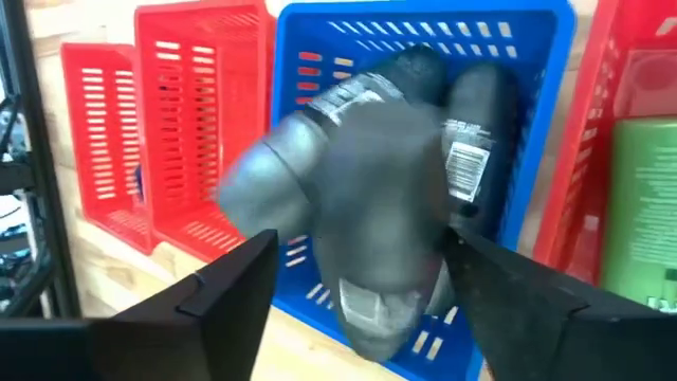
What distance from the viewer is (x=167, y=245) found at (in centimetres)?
35.3

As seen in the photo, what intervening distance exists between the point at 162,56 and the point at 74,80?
0.12 metres

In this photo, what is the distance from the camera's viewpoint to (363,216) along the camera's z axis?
96 mm

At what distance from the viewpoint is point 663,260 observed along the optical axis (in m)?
0.12

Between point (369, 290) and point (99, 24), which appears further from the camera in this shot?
point (99, 24)

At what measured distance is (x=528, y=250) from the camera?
0.16m

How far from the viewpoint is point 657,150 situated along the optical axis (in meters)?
0.11

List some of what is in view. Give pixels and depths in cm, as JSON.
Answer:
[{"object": "green bottle", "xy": [645, 201], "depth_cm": 11.6}, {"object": "grey tube", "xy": [354, 201], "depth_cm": 9.6}]

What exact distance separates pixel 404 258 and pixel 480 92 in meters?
0.09

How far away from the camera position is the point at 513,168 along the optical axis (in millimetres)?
140

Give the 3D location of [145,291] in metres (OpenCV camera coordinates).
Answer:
(-0.226, 0.120, 0.404)

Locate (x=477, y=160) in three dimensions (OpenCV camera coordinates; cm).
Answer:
(5.8, -1.2, 14.0)

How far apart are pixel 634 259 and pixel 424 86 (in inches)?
4.00

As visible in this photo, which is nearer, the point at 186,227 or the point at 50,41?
the point at 186,227

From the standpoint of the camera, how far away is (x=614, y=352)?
5.0cm

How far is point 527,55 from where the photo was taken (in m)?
0.13

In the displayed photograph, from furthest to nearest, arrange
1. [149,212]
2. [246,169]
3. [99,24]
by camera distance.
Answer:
[99,24] > [149,212] > [246,169]

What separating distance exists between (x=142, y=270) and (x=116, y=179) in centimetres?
12.7
